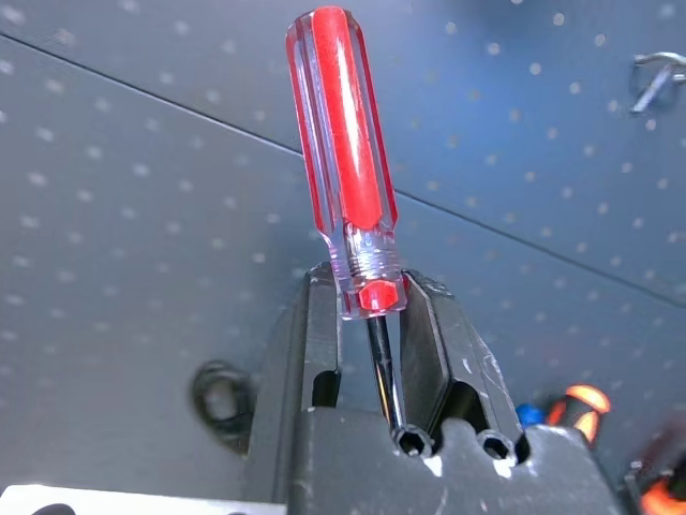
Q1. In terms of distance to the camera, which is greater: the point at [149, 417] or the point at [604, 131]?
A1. the point at [149, 417]

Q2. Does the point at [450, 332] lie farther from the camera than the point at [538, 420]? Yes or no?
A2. no

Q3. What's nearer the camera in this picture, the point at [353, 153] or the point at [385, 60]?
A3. the point at [353, 153]

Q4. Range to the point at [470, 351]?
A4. around 0.088 m

